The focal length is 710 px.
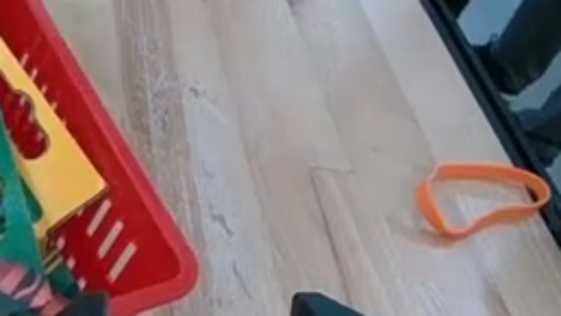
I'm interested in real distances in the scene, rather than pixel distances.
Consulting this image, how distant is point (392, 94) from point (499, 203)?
0.068 m

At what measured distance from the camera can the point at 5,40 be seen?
19.8 cm

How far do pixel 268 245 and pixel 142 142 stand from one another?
0.059 meters

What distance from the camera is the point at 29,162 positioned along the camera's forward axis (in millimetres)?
172

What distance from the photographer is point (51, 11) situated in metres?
0.287

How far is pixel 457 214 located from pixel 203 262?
0.123 meters

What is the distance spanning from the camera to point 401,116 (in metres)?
0.339

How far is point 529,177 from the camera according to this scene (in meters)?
0.336

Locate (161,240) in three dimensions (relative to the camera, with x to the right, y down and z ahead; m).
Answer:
(-0.027, 0.019, 0.159)

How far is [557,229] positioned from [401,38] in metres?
0.127

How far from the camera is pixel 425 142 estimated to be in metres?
0.333

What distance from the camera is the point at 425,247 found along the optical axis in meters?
0.285

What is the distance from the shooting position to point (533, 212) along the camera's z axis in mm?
329

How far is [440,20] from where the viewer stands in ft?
1.398

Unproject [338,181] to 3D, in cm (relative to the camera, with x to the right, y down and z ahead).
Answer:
(2.1, 1.0, 29.0)

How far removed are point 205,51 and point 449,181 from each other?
11.9 cm

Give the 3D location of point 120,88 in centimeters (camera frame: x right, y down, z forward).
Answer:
(-6.3, -2.7, 27.2)

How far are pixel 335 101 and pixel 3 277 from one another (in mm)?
203
